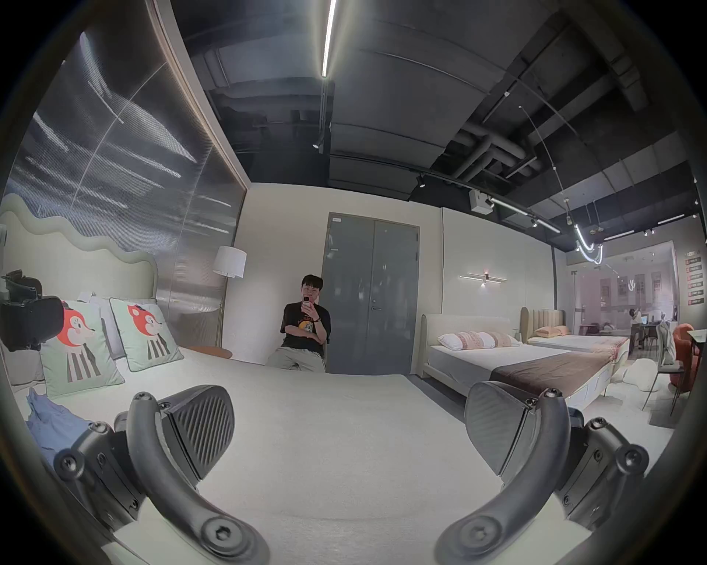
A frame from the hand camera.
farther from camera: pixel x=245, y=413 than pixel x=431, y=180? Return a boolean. false
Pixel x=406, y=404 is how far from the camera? approx. 86 cm
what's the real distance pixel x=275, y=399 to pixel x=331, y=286 approx. 218 cm
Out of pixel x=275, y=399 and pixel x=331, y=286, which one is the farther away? pixel x=331, y=286
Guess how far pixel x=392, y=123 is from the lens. approx. 170 cm
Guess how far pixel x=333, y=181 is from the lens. approx. 294 cm
